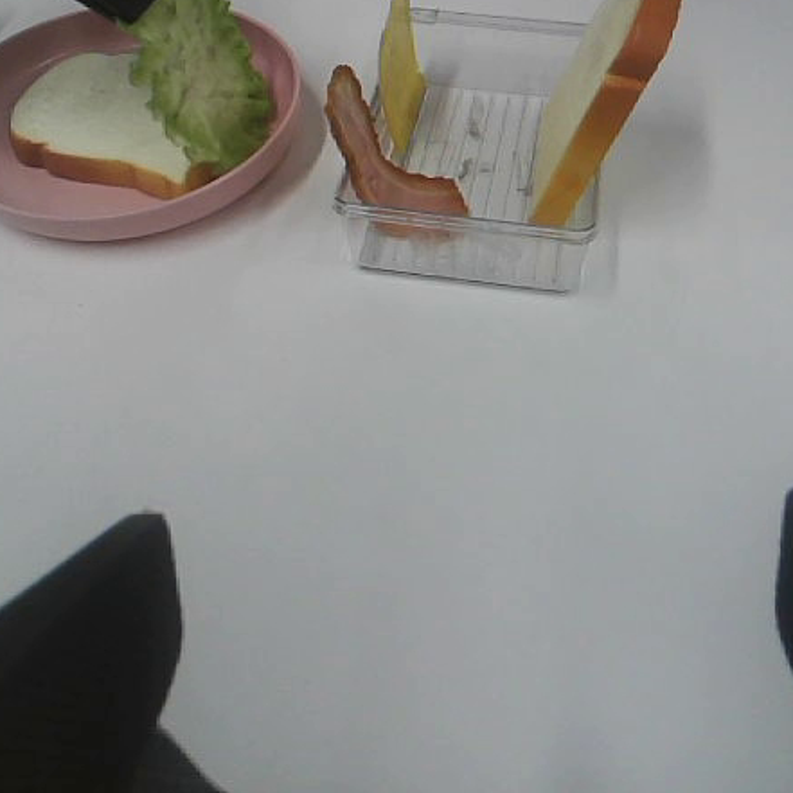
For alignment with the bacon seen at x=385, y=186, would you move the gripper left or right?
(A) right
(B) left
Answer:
(B) left
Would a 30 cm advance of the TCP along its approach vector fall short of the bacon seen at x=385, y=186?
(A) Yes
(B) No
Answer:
(A) Yes
